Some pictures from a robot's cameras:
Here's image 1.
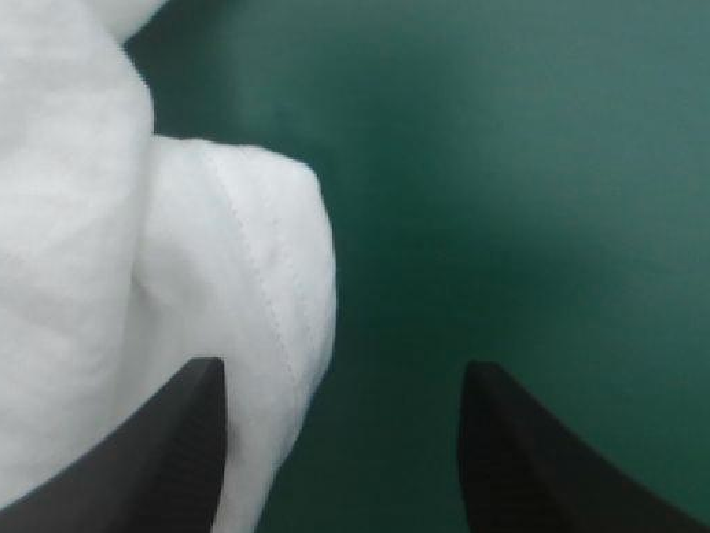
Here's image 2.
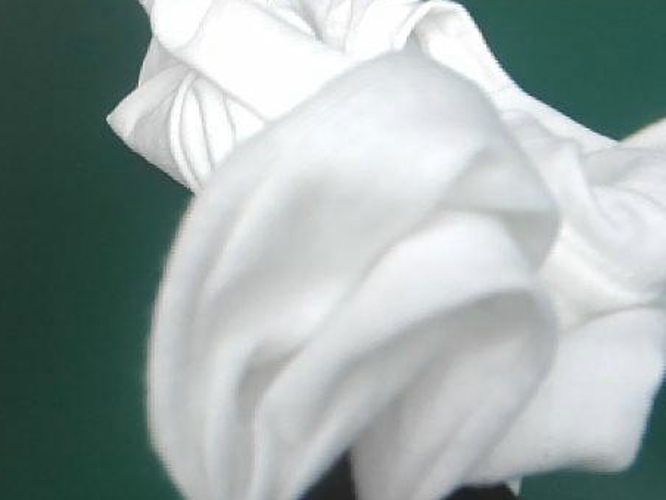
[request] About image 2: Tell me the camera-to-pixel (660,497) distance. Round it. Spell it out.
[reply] twenty-three centimetres
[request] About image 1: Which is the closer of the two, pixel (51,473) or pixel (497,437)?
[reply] pixel (497,437)
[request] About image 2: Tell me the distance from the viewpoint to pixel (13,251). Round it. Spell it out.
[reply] forty-four centimetres
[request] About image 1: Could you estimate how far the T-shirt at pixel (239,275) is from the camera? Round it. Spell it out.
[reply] twelve centimetres
